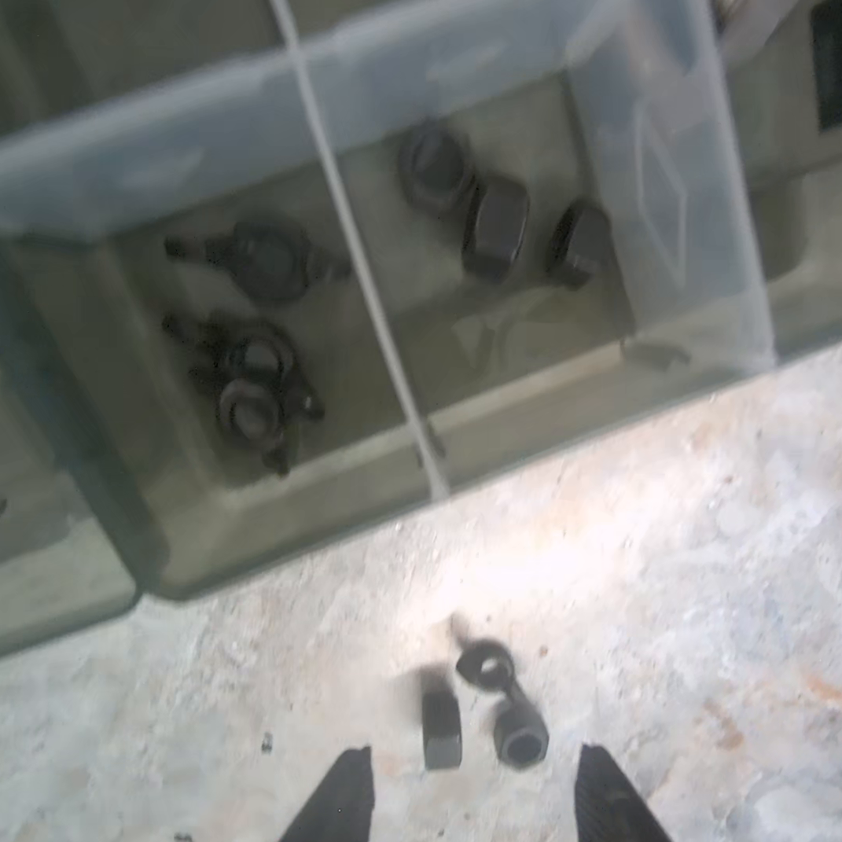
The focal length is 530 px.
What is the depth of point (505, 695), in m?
0.186
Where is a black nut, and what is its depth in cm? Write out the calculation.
Position in the image: (498, 207)
Edges: (467, 222), (524, 233)
Apparent size = √((524 − 467)² + (233 − 222)²) = 58 px
Physical size ≈ 1.4 cm
Depth = focal length × physical size ÷ apparent size = 530 × 1.4 ÷ 58 = 12.8 cm
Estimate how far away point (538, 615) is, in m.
0.183
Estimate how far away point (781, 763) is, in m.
0.224
